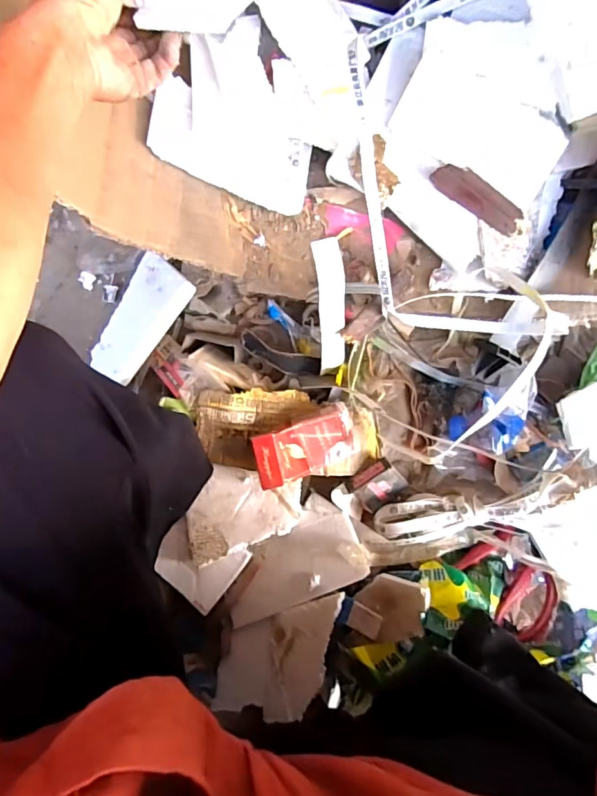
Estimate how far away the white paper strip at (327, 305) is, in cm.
50.1
